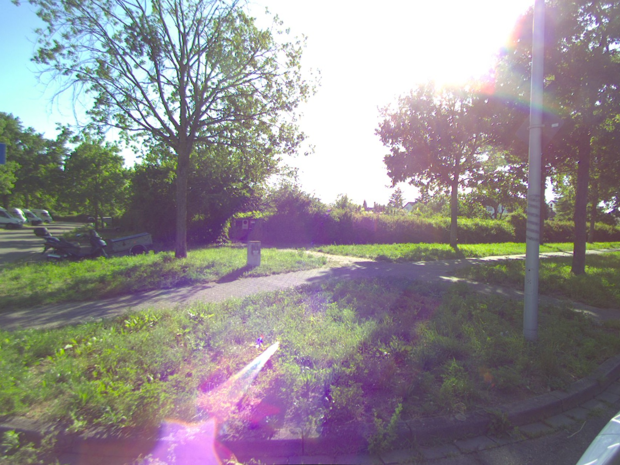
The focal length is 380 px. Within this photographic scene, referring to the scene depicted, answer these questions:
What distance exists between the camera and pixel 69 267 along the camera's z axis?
10.5 metres

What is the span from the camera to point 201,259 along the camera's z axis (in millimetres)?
11351

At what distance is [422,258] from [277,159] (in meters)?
6.62

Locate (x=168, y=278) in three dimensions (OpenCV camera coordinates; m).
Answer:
(-3.16, 0.99, 8.64)

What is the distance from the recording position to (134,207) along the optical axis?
2145cm

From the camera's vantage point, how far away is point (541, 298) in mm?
7338

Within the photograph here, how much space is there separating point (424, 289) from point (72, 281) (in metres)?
7.56

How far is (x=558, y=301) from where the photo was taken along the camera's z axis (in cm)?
760

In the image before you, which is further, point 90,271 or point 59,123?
point 59,123

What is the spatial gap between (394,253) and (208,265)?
756cm

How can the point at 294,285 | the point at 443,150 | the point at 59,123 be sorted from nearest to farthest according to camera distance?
the point at 294,285 < the point at 59,123 < the point at 443,150

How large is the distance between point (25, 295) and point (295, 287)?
16.8ft

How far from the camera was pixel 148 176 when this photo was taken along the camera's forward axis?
22.0 m

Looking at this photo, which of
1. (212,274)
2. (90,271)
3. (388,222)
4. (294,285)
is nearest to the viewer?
(294,285)

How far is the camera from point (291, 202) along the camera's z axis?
25.6 m

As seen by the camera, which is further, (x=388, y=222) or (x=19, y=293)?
(x=388, y=222)

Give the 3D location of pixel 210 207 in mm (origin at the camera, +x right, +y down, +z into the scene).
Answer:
(-5738, -1376, 22193)

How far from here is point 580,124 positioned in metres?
11.3

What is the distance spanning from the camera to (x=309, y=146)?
13231mm

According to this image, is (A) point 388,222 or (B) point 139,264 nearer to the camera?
(B) point 139,264

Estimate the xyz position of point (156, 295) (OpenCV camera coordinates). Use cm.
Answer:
(-301, 119, 759)

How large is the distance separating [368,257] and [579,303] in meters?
8.23

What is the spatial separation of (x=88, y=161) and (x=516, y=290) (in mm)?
26949
